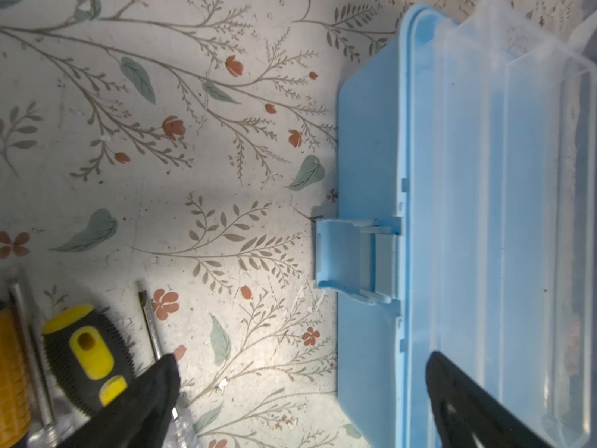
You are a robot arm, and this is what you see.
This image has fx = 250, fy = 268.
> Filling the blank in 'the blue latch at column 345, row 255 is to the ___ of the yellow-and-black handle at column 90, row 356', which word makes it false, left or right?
left
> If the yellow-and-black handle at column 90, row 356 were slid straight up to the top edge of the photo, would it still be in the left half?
yes
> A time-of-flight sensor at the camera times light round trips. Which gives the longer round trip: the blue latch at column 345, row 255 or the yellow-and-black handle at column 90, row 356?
the blue latch
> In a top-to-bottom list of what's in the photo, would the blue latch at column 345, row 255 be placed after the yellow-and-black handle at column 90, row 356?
no
